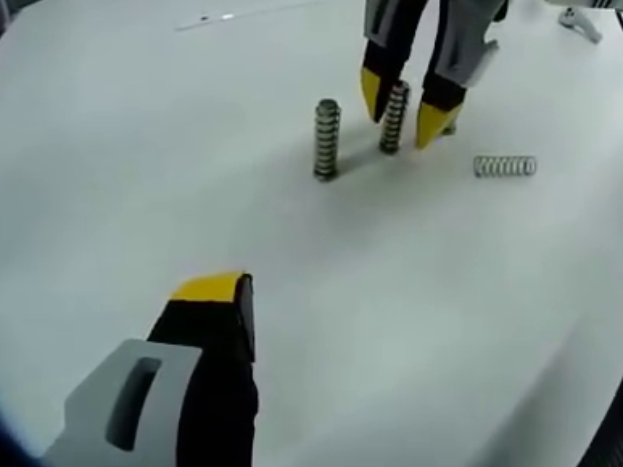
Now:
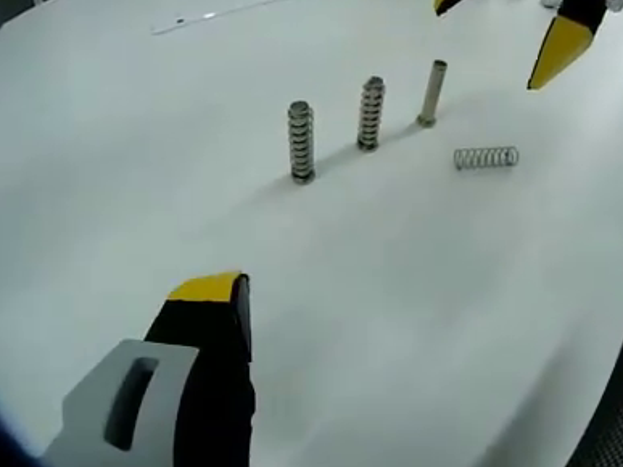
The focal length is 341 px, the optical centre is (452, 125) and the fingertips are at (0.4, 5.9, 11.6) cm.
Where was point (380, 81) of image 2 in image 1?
[406, 85]
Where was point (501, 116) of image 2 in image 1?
[522, 126]
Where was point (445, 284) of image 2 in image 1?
[460, 285]
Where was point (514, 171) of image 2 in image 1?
[531, 180]
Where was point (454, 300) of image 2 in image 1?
[468, 301]
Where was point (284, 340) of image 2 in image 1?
[289, 336]
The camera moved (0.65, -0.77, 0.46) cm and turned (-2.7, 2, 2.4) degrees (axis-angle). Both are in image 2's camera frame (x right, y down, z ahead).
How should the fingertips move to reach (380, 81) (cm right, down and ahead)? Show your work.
Match in image 1: (406, 85)
Lens distortion: small
Without the rotation = (406, 85) rotated by (2.7, -2, -2.4) degrees = (391, 71)
Shift in x = 391 − 380 = 11 px
Pixels from centre = 391 − 452 = -61 px
Depth = (focal length × move right − pixels from centre × move ahead) / shift = (341 × 0.65 − (-61) × 0.46) / 11 = (221.65 − (-28.06)) / 11 = 249.71 / 11 = 22.7 cm
Right of the camera = (x − centre x) × depth / focal length = (380 − 452) × 22.7 / 341 = -4.8 cm
Down from the camera = (y − centre y) × depth / focal length = (81 − 125) × 22.7 / 341 = -2.9 cm
From the fingertips = (right, down, depth) − fingertips = (-4.8, -2.9, 22.7) − (0.4, 5.9, 11.6) = (-5.2, -8.8, 11.1) cm
If I closed now, would that point be between the fingertips? no
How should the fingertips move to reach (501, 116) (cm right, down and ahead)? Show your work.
Match in image 1: (522, 126)
Lens distortion: small
Without the rotation = (522, 126) rotated by (2.7, -2, -2.4) degrees = (509, 107)
Shift in y = 107 − 116 = -9 px, too small to triangulate
Depth by eye ≈ 33.7 cm
Right of the camera = (x − centre x) × depth / focal length = (501 − 452) × 33.7 / 341 = 4.8 cm
Down from the camera = (y − centre y) × depth / focal length = (116 − 125) × 33.7 / 341 = -0.9 cm
From the fingertips = (right, down, depth) − fingertips = (4.8, -0.9, 33.7) − (0.4, 5.9, 11.6) = (4.4, -6.8, 22.1) cm
If I closed now, would that point be between the fingertips? no
